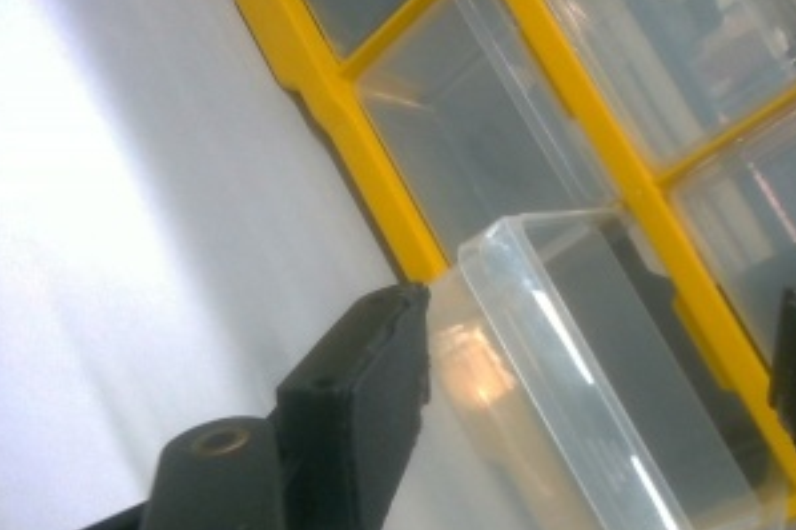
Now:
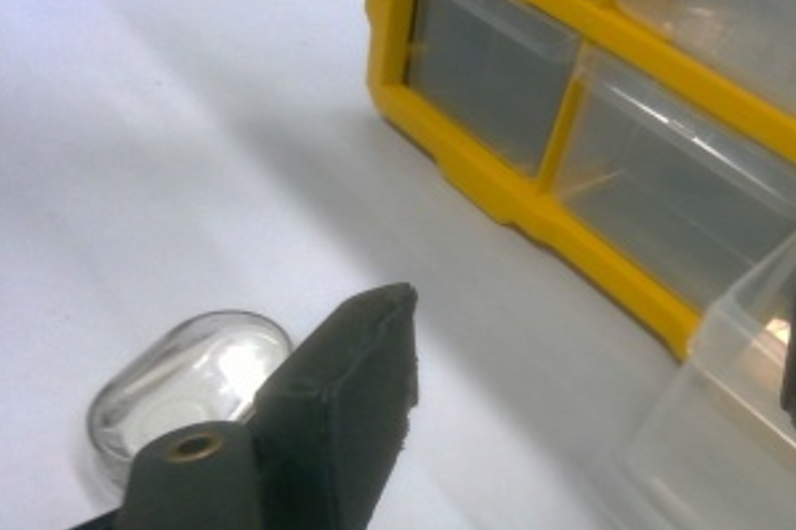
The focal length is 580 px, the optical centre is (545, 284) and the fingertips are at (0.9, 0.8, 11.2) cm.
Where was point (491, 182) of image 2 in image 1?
[291, 36]
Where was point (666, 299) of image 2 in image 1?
[425, 238]
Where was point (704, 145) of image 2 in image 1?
[531, 105]
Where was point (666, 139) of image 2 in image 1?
[502, 82]
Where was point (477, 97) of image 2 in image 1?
out of view
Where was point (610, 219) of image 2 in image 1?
[405, 141]
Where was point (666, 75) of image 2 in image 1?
[529, 27]
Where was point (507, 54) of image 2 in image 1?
out of view
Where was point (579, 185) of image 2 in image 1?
[385, 93]
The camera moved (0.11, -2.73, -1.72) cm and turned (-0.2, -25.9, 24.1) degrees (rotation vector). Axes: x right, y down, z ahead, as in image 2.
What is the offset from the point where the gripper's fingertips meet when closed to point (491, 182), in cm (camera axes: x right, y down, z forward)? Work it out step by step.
Same point in image 1: (291, 36)
Lens distortion: small
Without the rotation = (291, 36) rotated by (0.2, 25.9, -24.1) degrees = (492, 122)
Disparity in y = 122 − 182 = -60 px
Pixels from centre = 122 − 284 = -162 px
Depth = (focal length × move down − pixels from centre × move ahead) ÷ disparity = (580 × (-2.73) − (-162) × (-1.72)) ÷ (-60) = (-1583.4 − 278.64) ÷ (-60) = -1862.04 ÷ (-60) = 31.0 cm
Right of the camera = (x − centre x) × depth ÷ focal length = (491 − 545) × 31.0 ÷ 580 = -2.9 cm
Down from the camera = (y − centre y) × depth ÷ focal length = (182 − 284) × 31.0 ÷ 580 = -5.5 cm
From the fingertips = (right, down, depth) − fingertips = (-2.9, -5.5, 31.0) − (0.9, 0.8, 11.2) = (-3.8, -6.3, 19.8) cm
If I closed now, would that point be between the fingertips? no
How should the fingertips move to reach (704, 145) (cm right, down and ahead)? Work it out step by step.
Same point in image 1: (531, 105)
Lens distortion: small
Without the rotation = (531, 105) rotated by (0.2, 25.9, -24.1) degrees = (719, 57)
Disparity in y = 57 − 145 = -88 px
Pixels from centre = 57 − 284 = -227 px
Depth = (focal length × move down − pixels from centre × move ahead) ÷ disparity = (580 × (-2.73) − (-227) × (-1.72)) ÷ (-88) = (-1583.4 − 390.44) ÷ (-88) = -1973.84 ÷ (-88) = 22.4 cm
Right of the camera = (x − centre x) × depth ÷ focal length = (704 − 545) × 22.4 ÷ 580 = 6.1 cm
Down from the camera = (y − centre y) × depth ÷ focal length = (145 − 284) × 22.4 ÷ 580 = -5.4 cm
From the fingertips = (right, down, depth) − fingertips = (6.1, -5.4, 22.4) − (0.9, 0.8, 11.2) = (5.2, -6.2, 11.2) cm
If I closed now, would that point be between the fingertips? no
